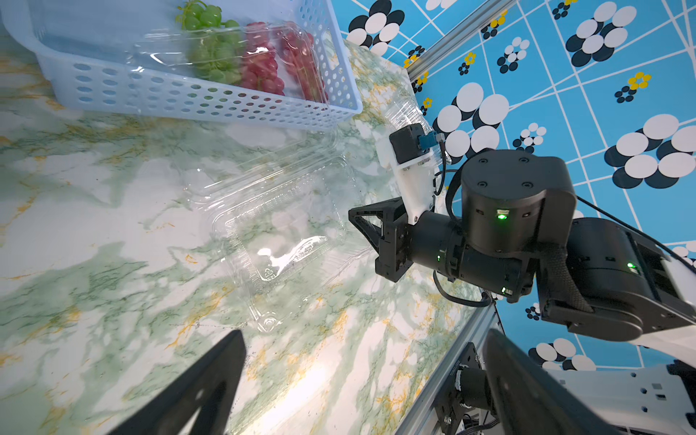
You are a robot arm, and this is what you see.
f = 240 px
<question>Is the clamshell seen at <282, 241> positioned less than 10 cm from the arm's fingertips?</question>
<answer>No.</answer>
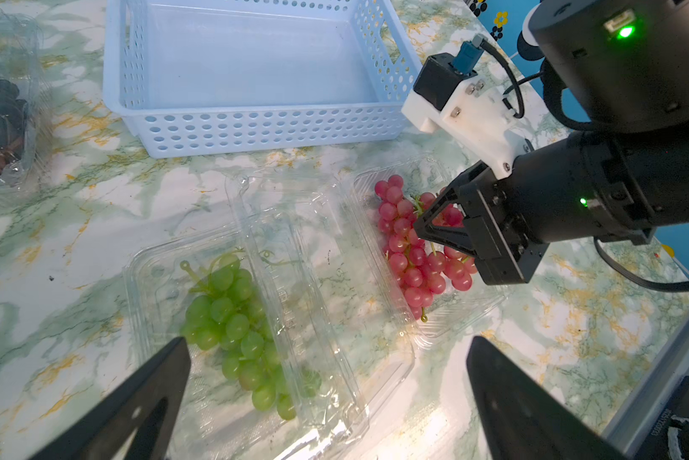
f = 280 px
<question>Is the green grapes seen at <237, 317> positioned less than 7 cm from the arm's fingertips?</question>
<answer>No.</answer>
